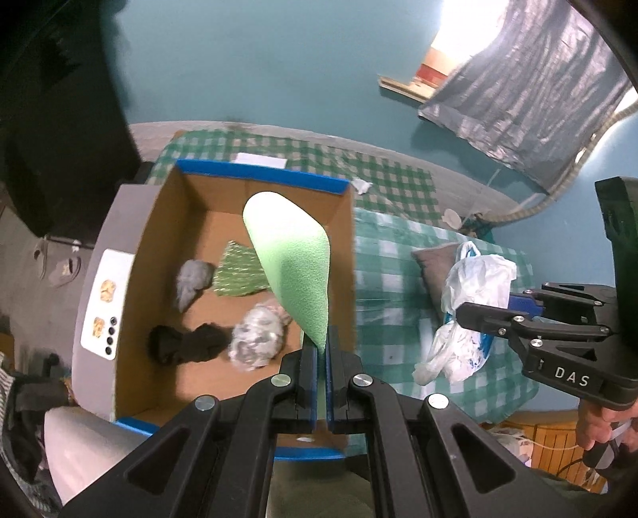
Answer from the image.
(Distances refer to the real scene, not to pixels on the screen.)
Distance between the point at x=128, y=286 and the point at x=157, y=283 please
about 6.9 centimeters

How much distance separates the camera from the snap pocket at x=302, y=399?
I don't see any snap pocket in this image.

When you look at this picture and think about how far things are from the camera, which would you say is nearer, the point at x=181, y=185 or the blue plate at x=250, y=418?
I don't see the blue plate anywhere in the frame.

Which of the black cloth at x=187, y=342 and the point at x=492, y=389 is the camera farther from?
the point at x=492, y=389

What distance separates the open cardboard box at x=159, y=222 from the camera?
about 23.9 centimeters

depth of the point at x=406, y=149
about 90.2 centimeters

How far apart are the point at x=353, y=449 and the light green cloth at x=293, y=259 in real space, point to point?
about 30.8 centimeters

